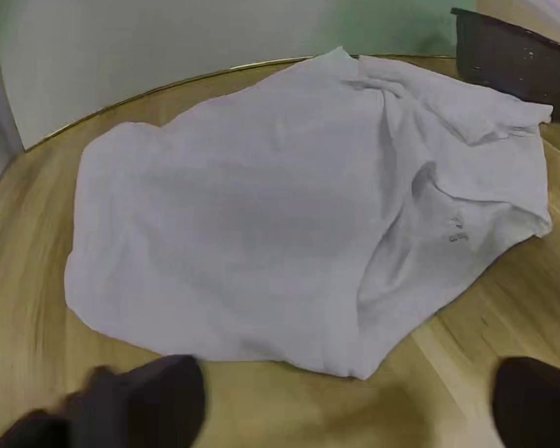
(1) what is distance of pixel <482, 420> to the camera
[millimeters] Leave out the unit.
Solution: 93
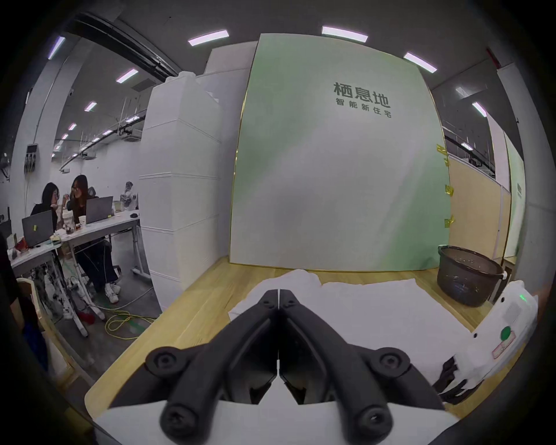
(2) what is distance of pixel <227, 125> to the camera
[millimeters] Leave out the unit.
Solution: 570
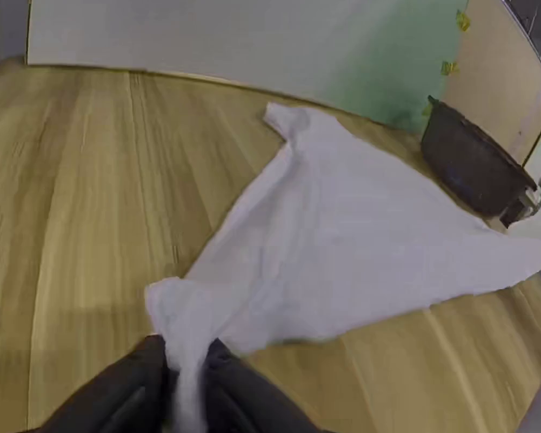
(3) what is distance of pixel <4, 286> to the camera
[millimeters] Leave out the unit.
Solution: 149
